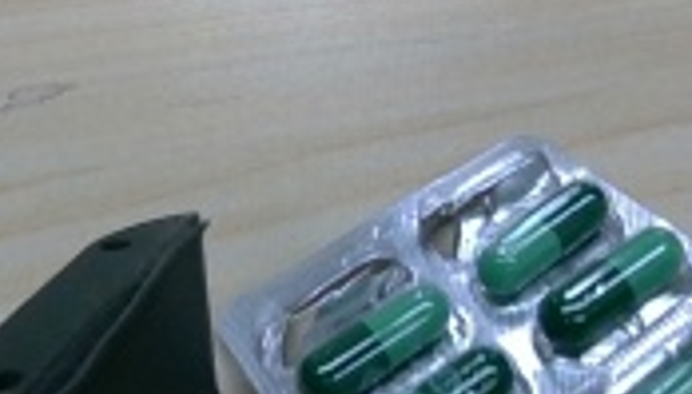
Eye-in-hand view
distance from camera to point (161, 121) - 147 mm
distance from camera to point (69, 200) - 140 mm
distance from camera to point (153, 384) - 82 mm
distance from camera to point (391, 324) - 107 mm
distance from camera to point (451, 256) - 116 mm
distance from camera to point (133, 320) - 78 mm
